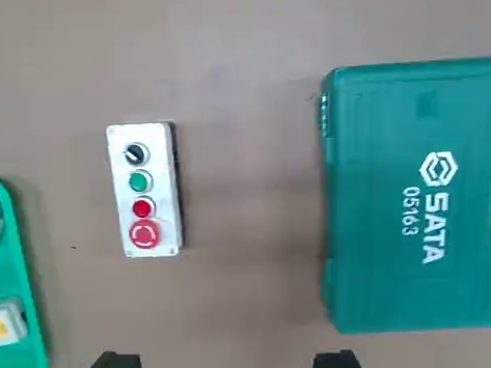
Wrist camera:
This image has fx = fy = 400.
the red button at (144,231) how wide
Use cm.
Approx. 3.8 centimetres.
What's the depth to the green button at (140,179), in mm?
Approx. 488 millimetres.
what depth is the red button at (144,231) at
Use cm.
Approx. 50.1 centimetres.
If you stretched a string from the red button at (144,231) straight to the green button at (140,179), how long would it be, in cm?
Approx. 6.4 centimetres.
